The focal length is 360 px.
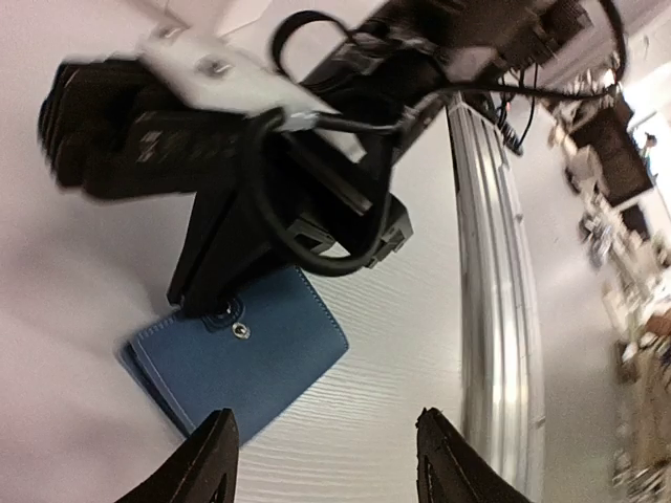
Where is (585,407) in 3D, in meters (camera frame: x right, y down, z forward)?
(0.403, 0.250, 0.412)

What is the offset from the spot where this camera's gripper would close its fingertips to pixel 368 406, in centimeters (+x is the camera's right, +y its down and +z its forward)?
(2.9, 5.4, 12.8)

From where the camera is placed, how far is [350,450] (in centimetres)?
20.2

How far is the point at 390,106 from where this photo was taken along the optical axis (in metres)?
0.132

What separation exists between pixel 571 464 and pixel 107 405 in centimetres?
53.3

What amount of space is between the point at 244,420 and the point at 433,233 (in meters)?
0.242

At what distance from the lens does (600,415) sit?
44.4 cm

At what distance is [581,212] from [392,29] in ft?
2.885

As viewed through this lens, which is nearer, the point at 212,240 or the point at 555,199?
the point at 212,240

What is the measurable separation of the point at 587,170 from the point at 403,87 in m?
0.857

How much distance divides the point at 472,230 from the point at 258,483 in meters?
0.315

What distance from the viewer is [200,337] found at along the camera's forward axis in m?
0.166

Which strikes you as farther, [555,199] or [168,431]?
[555,199]

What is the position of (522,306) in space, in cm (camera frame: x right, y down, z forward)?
(22.8, 7.0, 36.6)

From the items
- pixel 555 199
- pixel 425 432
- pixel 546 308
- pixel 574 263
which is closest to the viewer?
pixel 425 432

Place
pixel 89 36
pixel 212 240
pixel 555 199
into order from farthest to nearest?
pixel 555 199, pixel 89 36, pixel 212 240

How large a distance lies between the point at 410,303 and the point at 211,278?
18.3 centimetres

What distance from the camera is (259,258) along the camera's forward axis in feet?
0.453

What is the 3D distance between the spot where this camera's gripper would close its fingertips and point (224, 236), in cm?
7.7

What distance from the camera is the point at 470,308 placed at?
315 mm

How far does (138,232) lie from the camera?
0.179 meters

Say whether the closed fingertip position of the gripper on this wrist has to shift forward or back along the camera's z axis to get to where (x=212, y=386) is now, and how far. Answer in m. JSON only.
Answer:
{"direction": "forward", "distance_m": 0.067}

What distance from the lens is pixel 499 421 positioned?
0.276 metres

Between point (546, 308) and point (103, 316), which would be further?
point (546, 308)

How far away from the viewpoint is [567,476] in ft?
1.075

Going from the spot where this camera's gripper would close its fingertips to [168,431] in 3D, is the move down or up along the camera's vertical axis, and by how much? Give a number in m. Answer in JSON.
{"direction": "down", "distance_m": 0.040}

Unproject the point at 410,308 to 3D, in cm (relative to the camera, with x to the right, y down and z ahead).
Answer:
(6.7, 5.0, 27.6)
